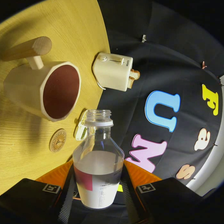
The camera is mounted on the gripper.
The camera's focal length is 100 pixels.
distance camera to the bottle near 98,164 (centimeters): 9.0
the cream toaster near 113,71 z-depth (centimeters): 40.8
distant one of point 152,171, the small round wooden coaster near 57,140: point 152,171
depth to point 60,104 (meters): 0.124
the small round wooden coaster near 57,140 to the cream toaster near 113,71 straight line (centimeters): 36.2
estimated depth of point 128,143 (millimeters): 725
